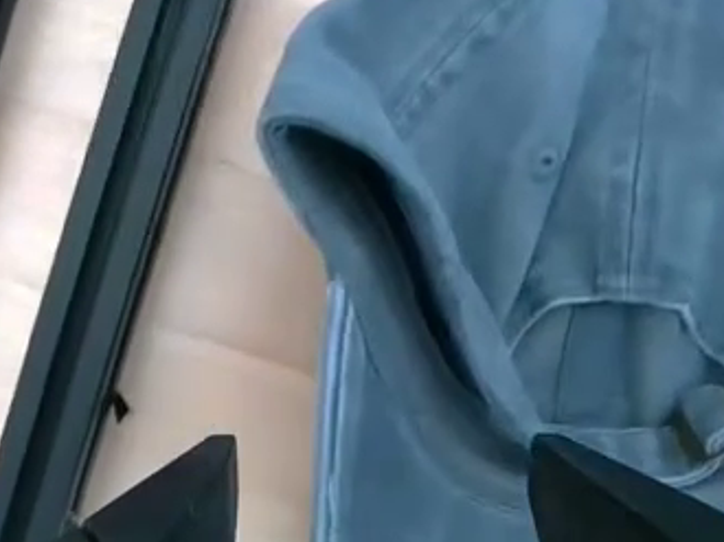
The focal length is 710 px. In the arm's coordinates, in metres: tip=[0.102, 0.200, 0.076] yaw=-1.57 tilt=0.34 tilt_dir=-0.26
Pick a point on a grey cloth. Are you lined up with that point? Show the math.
Grey cloth: pixel (639, 148)
Where the gripper would land: (356, 431)
Gap right in the image ≈ 0.078 m
Gap up in the image ≈ 0.065 m
Image right, in the arm's axes = (cos(yaw), sin(yaw)) = (cos(-1.57), sin(-1.57)) = (0.001, -1.000)
Image up, in the arm's axes = (-sin(yaw), cos(yaw)) = (1.000, 0.001)
Move = gap right · image right + gap up · image up = 0.078 · (0.001, -1.000) + 0.065 · (1.000, 0.001) = (0.065, -0.078) m
Target = tip + move = (0.102, 0.200) + (0.065, -0.078) = (0.167, 0.122) m
Distance to move = √(0.065² + (-0.078)²) = 0.102 m
Lined up (within 0.02 m)? 0.102 ≥ 0.02, so no
